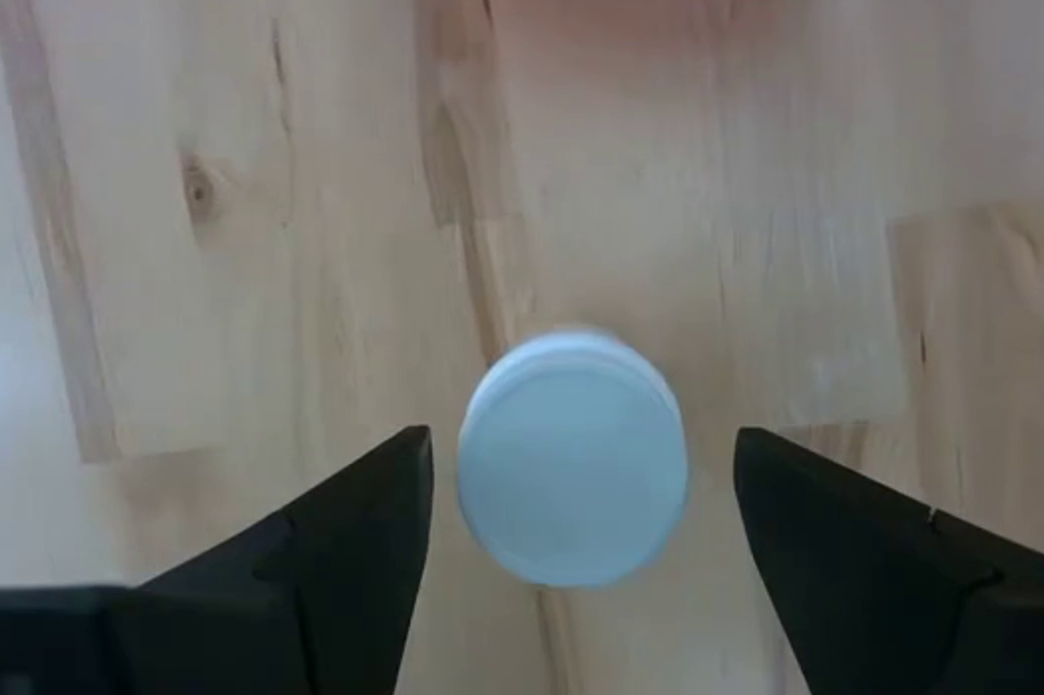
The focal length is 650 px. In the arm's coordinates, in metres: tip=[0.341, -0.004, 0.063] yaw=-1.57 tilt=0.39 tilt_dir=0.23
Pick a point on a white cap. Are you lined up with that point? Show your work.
White cap: pixel (572, 439)
Where the gripper would land: (587, 455)
Offset right in the picture ≈ -0.002 m
Offset up in the picture ≈ 0.005 m
Picture right, in the arm's axes = (cos(yaw), sin(yaw)) = (cos(-1.57), sin(-1.57)) = (0.001, -1.000)
Picture up, in the arm's axes = (-sin(yaw), cos(yaw)) = (1.000, 0.001)
Move = offset right × picture right + offset up × picture up = -0.002 × (0.001, -1.000) + 0.005 × (1.000, 0.001) = (0.005, 0.002) m
Goal = tip + move = (0.341, -0.004) + (0.005, 0.002) = (0.346, -0.002) m
Distance to move = √(0.005² + 0.002²) = 0.005 m
Lined up (within 0.02 m)? 0.005 < 0.02, so yes
